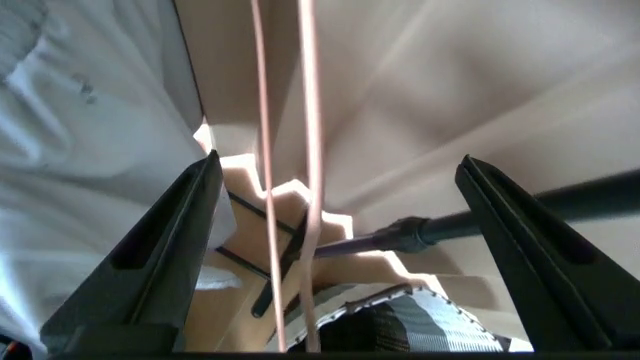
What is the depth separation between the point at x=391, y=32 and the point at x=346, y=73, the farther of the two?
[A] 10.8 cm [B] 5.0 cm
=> [A] 10.8 cm
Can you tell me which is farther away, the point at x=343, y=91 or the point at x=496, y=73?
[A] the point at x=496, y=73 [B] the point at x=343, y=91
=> [B] the point at x=343, y=91
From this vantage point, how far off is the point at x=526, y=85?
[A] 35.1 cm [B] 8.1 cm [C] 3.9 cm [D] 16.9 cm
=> [A] 35.1 cm
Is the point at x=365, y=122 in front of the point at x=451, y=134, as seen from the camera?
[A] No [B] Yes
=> [A] No
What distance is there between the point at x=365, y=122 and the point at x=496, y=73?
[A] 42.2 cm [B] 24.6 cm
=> [B] 24.6 cm
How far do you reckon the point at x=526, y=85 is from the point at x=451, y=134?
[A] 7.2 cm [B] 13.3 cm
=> [B] 13.3 cm
